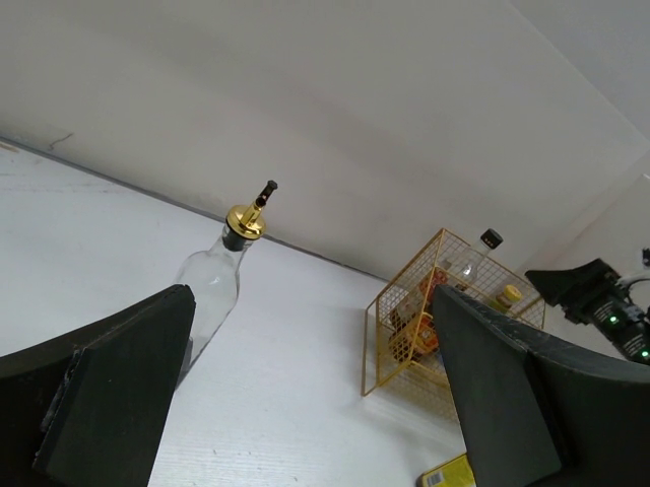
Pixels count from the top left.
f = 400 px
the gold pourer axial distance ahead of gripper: 15.0 cm
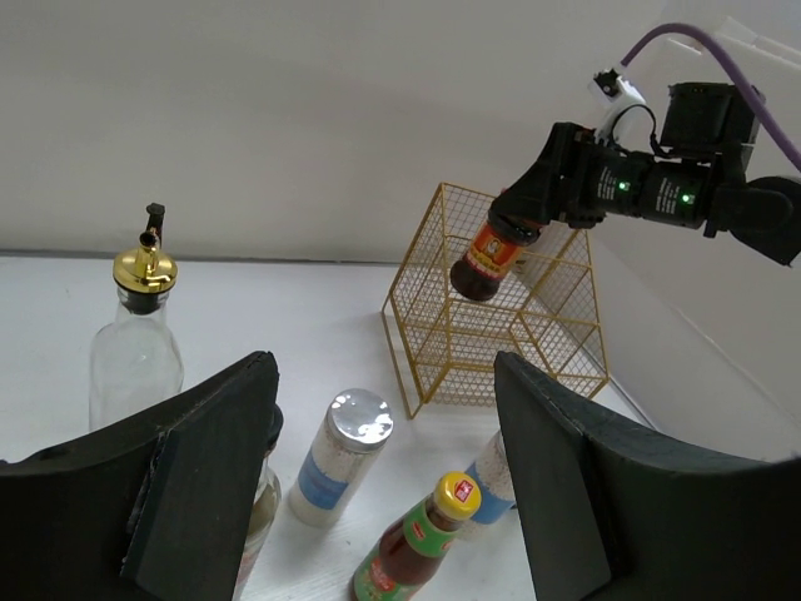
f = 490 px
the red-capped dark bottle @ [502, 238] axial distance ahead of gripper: 32.8 cm
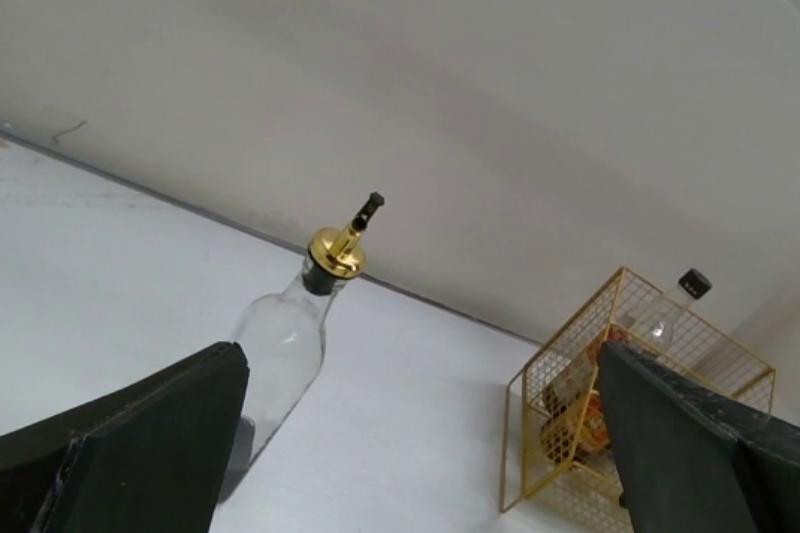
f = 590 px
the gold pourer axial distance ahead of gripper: 14.9 cm
